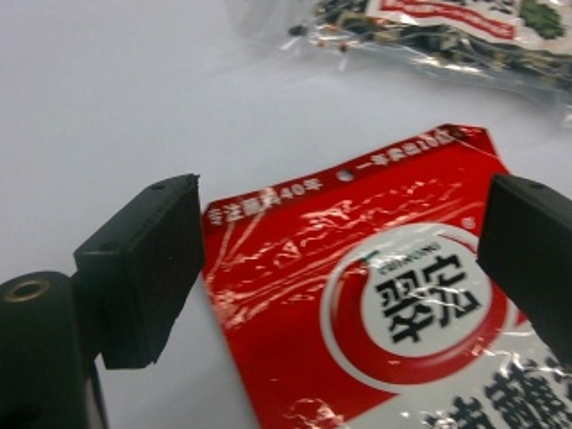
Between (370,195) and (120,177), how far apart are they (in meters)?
0.117

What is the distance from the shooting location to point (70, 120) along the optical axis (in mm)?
203

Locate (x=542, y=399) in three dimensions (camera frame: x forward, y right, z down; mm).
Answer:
(137, 96, 70)

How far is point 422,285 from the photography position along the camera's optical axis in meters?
0.161

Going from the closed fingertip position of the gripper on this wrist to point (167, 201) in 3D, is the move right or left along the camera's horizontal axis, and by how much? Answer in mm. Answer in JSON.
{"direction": "left", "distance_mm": 41}

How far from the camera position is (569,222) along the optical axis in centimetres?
7.5

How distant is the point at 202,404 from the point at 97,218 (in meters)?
0.092

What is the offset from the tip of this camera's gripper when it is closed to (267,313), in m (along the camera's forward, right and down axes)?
(0.048, -0.021, 0.044)

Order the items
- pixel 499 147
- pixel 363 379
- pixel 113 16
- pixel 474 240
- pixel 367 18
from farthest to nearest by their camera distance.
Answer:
pixel 113 16
pixel 367 18
pixel 499 147
pixel 474 240
pixel 363 379

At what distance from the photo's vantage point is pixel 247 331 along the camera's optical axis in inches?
5.99

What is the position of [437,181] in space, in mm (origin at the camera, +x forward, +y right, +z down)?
(183, 73, -16)

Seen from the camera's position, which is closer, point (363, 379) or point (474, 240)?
point (363, 379)

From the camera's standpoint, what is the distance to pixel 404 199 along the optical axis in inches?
7.03

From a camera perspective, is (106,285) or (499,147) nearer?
(106,285)

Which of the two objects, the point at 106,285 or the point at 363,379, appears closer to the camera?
the point at 106,285

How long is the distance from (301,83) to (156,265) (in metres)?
0.159

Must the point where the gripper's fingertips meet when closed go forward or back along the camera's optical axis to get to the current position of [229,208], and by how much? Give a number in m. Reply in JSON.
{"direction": "forward", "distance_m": 0.064}

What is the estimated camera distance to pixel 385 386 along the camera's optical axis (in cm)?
14.2

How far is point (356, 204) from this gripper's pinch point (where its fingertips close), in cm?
7.2

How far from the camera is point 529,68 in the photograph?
19.4 cm

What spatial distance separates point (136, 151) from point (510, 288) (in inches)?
6.75

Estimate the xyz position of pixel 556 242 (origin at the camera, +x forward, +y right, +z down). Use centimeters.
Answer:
(7.6, 5.7, 0.6)

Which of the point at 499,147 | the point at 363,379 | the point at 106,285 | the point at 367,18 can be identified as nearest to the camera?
the point at 106,285

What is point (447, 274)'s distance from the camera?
0.163 meters

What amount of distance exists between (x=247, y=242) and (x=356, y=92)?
106 millimetres

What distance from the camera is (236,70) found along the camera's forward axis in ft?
0.715

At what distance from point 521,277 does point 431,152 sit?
0.376 feet
